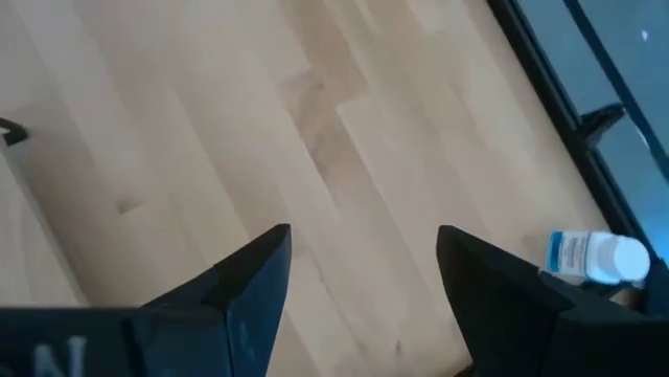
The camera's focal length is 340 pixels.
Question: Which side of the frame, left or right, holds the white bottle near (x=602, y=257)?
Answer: Right.

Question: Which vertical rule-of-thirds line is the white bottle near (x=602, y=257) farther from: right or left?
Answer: Left.

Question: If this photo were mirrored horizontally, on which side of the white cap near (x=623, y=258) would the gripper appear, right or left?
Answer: Right.

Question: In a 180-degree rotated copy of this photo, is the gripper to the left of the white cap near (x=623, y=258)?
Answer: No.

